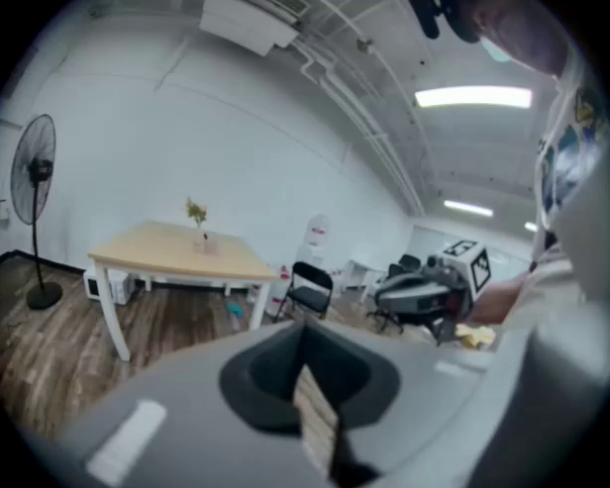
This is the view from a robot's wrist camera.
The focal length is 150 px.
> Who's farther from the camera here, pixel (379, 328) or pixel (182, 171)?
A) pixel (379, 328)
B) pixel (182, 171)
A
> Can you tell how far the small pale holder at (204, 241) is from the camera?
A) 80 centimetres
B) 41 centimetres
A
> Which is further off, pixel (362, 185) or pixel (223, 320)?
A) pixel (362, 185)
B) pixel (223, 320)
A
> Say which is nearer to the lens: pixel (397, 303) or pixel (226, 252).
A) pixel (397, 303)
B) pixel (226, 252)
A
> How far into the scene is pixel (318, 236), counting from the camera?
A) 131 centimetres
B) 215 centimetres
B
